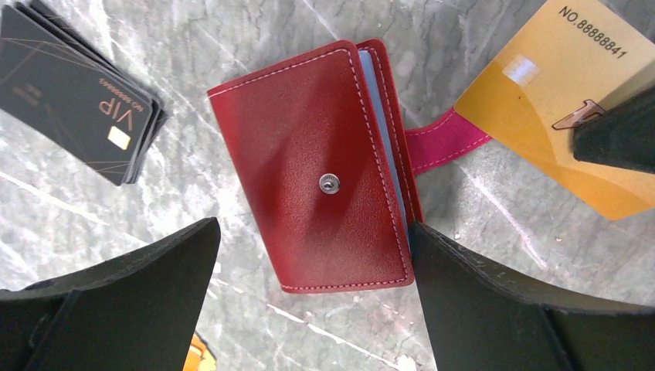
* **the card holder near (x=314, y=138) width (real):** 0.075 m
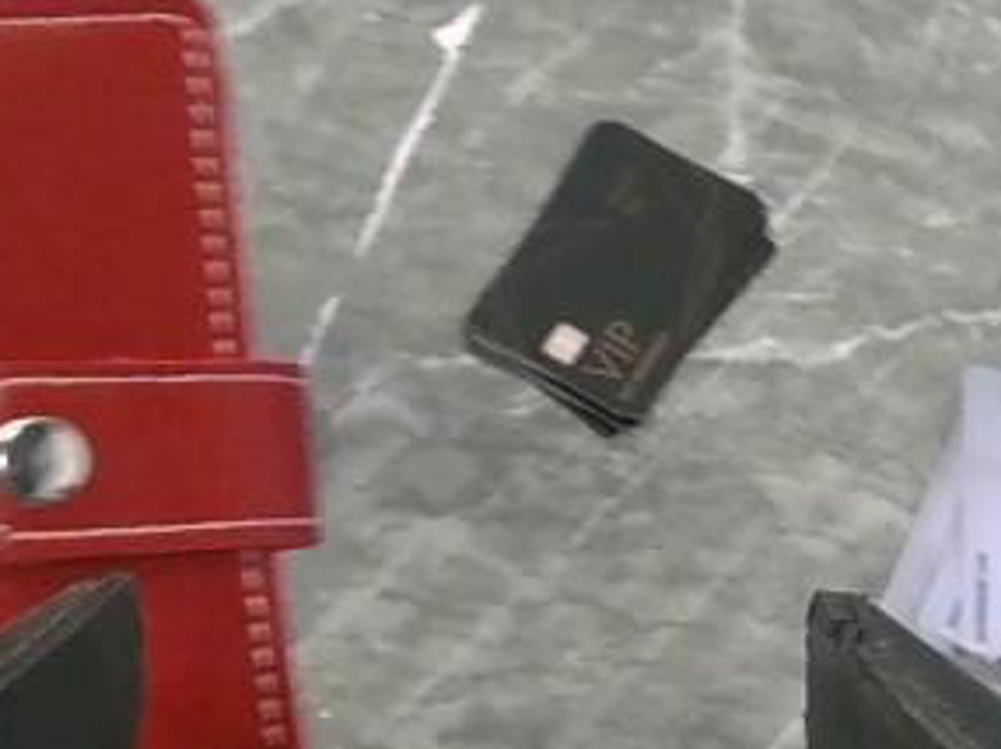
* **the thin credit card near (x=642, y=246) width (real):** 0.058 m
